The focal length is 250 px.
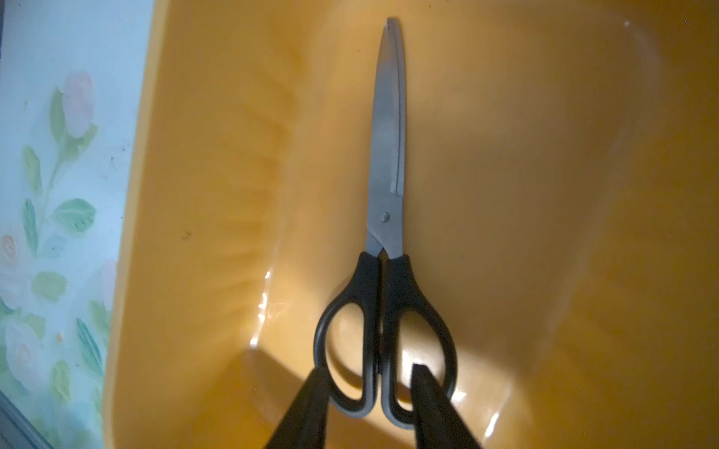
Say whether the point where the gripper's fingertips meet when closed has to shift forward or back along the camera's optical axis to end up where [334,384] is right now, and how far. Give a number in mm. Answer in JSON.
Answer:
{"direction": "forward", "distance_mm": 30}

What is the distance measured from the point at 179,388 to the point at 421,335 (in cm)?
11.5

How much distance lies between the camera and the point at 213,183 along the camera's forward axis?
10.3cm

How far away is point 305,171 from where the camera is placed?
5.26 inches

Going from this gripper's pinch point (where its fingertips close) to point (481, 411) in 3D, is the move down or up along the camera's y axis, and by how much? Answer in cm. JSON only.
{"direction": "down", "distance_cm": 2.7}

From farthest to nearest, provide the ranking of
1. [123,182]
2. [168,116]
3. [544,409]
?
1. [123,182]
2. [544,409]
3. [168,116]

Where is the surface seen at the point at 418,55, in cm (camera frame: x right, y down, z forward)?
(2.5, -7.4, 11.3)

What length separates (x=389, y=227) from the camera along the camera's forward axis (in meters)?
0.118

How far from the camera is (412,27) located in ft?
0.371

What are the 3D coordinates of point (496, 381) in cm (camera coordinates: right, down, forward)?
(6.0, 6.3, 11.4)

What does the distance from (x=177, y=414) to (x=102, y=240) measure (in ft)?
0.500

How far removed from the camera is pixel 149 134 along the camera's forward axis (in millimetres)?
78

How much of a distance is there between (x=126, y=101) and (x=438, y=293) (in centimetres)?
23.4

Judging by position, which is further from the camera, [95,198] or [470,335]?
[95,198]

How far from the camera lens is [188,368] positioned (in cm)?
11.9

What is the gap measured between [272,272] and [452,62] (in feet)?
0.435

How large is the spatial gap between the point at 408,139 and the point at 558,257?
0.257ft

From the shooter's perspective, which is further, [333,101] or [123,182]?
[123,182]

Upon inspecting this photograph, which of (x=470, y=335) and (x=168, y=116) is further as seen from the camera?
(x=470, y=335)

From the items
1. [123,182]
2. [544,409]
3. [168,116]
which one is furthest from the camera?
[123,182]

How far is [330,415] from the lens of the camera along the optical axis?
0.136 m

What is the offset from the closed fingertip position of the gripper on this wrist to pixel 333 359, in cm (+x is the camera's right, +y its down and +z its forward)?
(-1.7, 1.2, 3.9)

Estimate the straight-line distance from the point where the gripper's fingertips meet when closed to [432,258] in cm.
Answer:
5.6

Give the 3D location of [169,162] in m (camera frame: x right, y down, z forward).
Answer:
(-0.066, -0.022, 0.086)

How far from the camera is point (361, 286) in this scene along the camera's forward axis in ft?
0.386

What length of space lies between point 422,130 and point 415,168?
16mm

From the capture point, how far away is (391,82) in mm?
113
